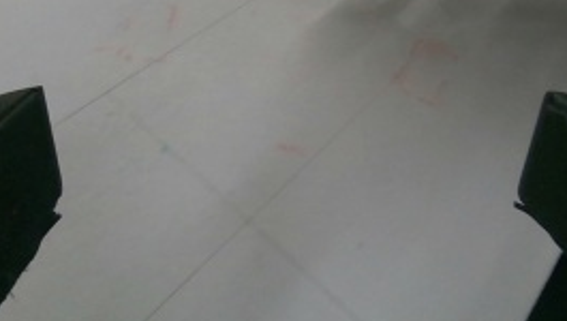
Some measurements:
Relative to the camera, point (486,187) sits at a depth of 9 inches.
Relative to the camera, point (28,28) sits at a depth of 9 inches.
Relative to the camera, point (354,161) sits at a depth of 9 inches.
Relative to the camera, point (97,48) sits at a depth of 9 inches.
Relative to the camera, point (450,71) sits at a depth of 10 inches.
